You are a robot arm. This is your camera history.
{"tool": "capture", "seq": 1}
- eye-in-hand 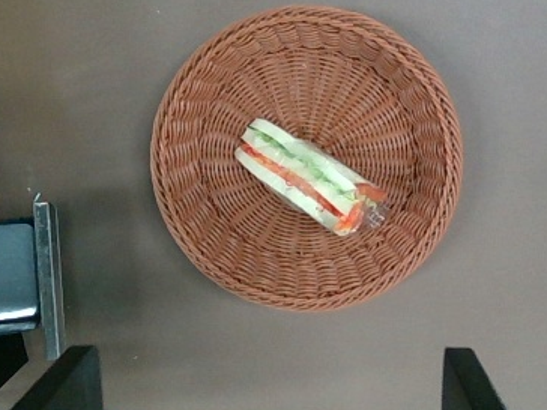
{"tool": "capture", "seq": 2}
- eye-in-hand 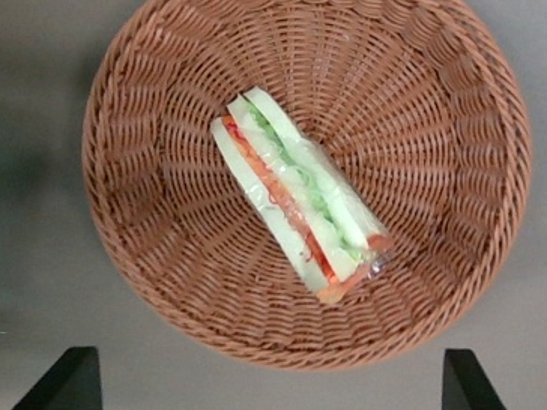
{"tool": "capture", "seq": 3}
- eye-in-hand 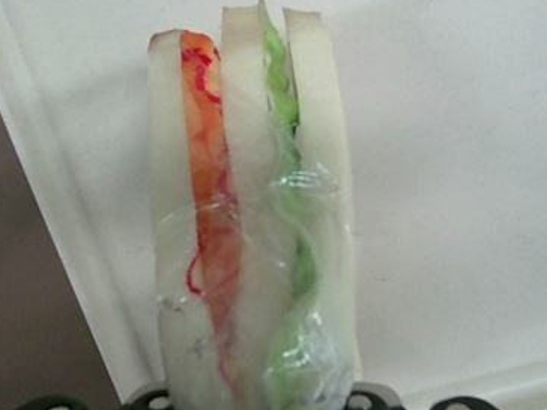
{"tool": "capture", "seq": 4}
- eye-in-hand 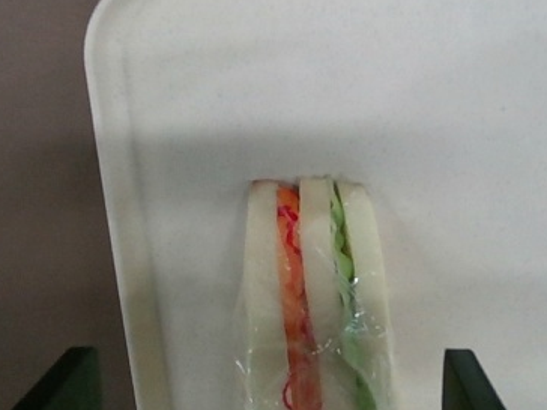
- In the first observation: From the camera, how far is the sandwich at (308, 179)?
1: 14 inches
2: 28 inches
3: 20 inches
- 3
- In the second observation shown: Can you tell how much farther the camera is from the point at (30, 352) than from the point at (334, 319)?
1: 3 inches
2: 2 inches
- 1
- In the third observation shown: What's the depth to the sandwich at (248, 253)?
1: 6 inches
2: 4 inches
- 2
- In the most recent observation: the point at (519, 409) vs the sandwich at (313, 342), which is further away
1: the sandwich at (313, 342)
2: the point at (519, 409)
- 2
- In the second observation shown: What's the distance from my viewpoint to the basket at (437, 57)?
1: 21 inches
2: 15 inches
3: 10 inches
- 2
